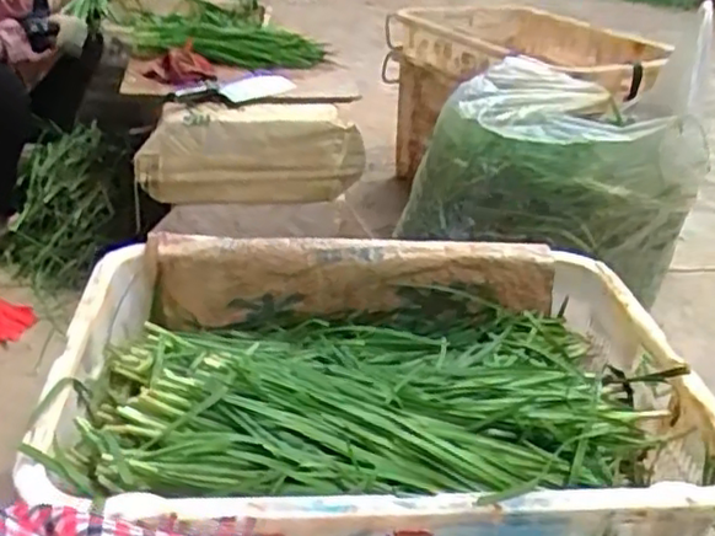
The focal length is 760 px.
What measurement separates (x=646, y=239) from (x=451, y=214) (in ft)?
1.103

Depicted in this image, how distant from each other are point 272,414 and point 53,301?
101.8 cm

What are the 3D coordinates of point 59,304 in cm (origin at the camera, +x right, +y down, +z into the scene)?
(-61.7, 7.5, 158.0)

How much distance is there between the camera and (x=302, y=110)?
61.55 inches

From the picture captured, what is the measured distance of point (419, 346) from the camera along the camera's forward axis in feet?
3.270

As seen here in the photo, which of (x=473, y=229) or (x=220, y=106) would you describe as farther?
(x=220, y=106)

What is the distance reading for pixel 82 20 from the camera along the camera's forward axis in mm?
2141

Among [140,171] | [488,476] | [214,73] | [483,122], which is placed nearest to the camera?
[488,476]

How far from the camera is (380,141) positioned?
102.86 inches

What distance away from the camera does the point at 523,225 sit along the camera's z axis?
4.240ft

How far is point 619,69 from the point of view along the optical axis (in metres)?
1.592

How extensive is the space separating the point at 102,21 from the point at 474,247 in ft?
5.126

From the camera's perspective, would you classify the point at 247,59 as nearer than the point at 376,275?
No

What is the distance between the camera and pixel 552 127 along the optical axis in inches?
51.41

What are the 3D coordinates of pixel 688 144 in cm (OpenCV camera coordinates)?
(52.2, -19.5, 120.3)

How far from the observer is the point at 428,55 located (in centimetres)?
202.3

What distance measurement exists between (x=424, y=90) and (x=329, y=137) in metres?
0.731

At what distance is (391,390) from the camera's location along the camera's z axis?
84.9 cm

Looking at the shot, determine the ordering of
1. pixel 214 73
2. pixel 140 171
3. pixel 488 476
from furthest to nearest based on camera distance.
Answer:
pixel 214 73 > pixel 140 171 > pixel 488 476

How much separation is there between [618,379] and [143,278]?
619 mm

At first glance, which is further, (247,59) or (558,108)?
(247,59)

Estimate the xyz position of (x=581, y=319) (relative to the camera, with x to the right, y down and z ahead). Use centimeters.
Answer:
(30.9, 7.0, 105.2)

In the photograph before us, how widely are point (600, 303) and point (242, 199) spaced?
82.3 cm
